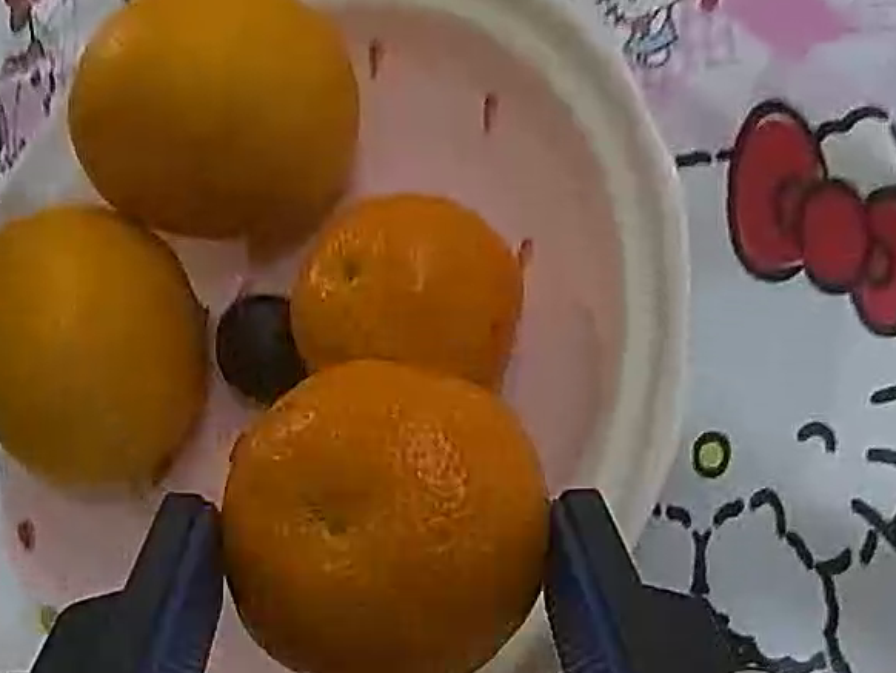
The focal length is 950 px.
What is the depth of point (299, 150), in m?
0.197
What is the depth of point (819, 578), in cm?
13.6
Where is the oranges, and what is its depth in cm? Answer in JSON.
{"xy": [214, 103], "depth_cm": 18.8}
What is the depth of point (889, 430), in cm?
13.6
